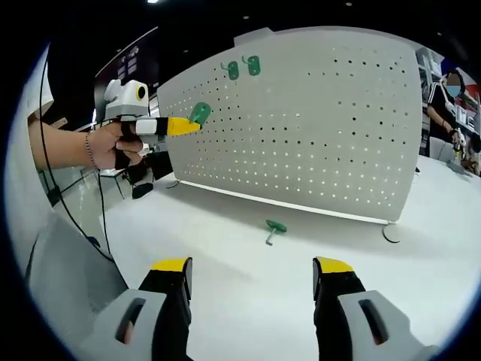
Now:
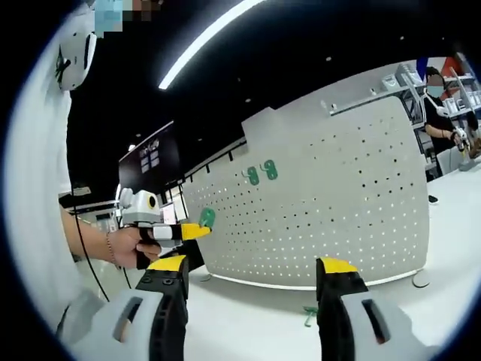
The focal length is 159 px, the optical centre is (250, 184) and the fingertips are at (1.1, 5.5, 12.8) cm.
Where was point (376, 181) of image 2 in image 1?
[368, 120]
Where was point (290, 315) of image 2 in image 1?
[252, 228]
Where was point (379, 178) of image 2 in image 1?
[372, 119]
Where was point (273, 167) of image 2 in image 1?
[257, 62]
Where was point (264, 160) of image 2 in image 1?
[249, 56]
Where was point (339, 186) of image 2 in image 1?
[326, 107]
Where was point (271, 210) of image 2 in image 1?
[248, 117]
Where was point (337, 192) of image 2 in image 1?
[322, 113]
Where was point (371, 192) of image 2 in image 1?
[360, 129]
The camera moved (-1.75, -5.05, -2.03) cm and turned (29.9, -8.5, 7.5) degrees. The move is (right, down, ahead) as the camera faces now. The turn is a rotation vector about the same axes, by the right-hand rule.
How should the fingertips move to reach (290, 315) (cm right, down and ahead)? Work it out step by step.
Match in image 1: (252, 228)
Lens distortion: too large to triangulate
Depth by eye: about 24.4 cm
Right of the camera: about 8.5 cm
Down from the camera: about 27.7 cm
From the fingertips = (right, down, depth) - fingertips = (8.5, 27.7, 24.4) - (1.1, 5.5, 12.8) = (7.4, 22.2, 11.6) cm
Between the fingers? no
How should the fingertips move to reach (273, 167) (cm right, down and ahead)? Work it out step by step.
Match in image 1: (257, 62)
Lens distortion: too large to triangulate
Depth by eye: about 34.8 cm
Right of the camera = (x - centre x) * depth / focal length = (273 - 250) * 34.8 / 159 = 5.0 cm
Down from the camera = (y - centre y) * depth / focal length = (167 - 184) * 34.8 / 159 = -3.7 cm
From the fingertips = (right, down, depth) - fingertips = (5.0, -3.7, 34.8) - (1.1, 5.5, 12.8) = (3.9, -9.2, 22.0) cm
Between the fingers? no
